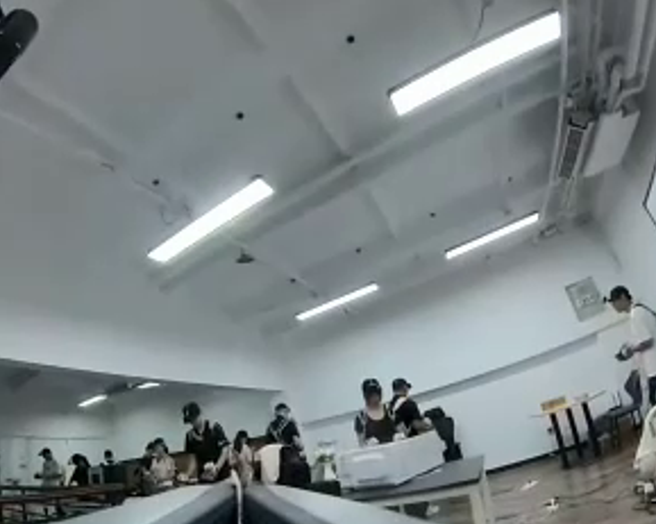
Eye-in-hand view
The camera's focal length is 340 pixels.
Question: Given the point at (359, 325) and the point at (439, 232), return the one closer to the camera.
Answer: In this photo, of the point at (359, 325) and the point at (439, 232), the one closer to the camera is the point at (439, 232).

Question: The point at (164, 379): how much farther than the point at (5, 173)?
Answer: In this image, the point at (164, 379) is behind the point at (5, 173) by roughly 4.2 ft.

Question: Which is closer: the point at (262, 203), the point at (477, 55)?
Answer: From the camera's viewpoint, the closer of the point at (262, 203) and the point at (477, 55) is the point at (477, 55).

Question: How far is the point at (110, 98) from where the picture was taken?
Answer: In camera coordinates, the point at (110, 98) has a depth of 7.5 ft.

